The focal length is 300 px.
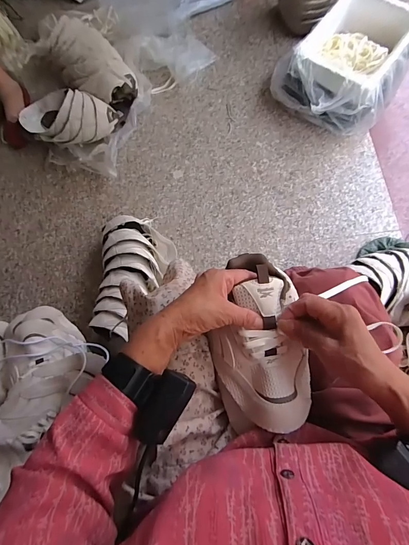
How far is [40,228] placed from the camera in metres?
0.932

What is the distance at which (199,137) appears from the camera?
1002mm

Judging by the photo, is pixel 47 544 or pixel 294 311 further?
pixel 294 311

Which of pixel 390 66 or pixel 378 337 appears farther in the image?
pixel 390 66

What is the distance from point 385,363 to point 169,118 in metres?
1.000

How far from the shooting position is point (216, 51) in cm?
111.1

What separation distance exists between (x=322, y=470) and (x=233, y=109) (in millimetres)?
1054

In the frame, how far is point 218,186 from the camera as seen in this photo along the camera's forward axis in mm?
948

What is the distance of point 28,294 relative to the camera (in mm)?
872

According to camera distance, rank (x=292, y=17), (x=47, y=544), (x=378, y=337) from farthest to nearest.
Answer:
(x=292, y=17) → (x=378, y=337) → (x=47, y=544)

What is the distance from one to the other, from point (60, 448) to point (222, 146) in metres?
0.938

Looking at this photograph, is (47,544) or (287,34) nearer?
(47,544)

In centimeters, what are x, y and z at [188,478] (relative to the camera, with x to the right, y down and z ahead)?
(-1.4, 18.8, 27.6)

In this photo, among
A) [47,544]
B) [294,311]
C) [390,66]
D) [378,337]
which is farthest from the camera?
[390,66]

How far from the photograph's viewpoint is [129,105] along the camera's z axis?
102.9 cm

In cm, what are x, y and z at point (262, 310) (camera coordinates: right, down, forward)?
(7.1, 4.6, 36.9)

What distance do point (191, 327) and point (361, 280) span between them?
26.5cm

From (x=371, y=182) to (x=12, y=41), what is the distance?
4.249 ft

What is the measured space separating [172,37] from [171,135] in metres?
0.417

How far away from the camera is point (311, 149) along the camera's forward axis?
0.970 m

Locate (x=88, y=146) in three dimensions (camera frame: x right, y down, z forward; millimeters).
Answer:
(-386, -420, 1012)

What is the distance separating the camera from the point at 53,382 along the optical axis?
55.8 centimetres

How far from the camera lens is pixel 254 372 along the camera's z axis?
1.230 ft
